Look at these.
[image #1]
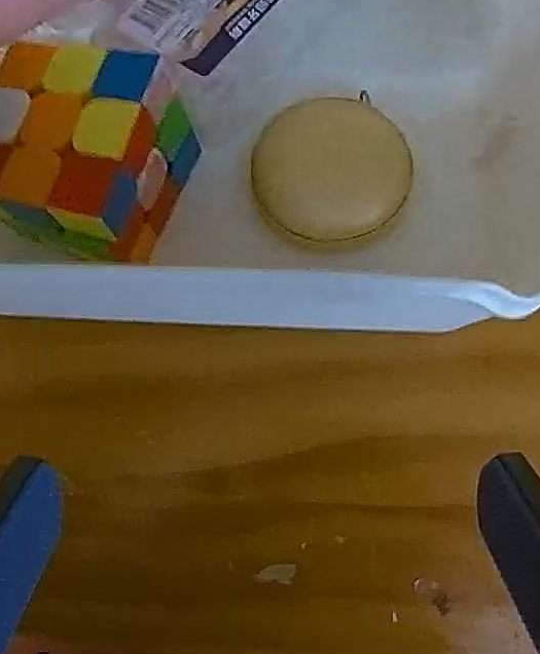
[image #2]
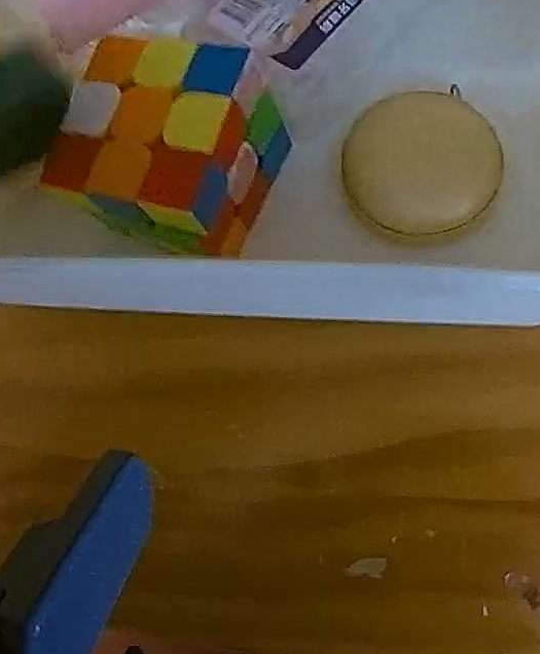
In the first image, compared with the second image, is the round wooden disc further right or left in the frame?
Left.
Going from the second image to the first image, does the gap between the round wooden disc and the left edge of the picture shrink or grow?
Shrink.
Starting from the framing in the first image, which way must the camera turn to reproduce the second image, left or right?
Left.
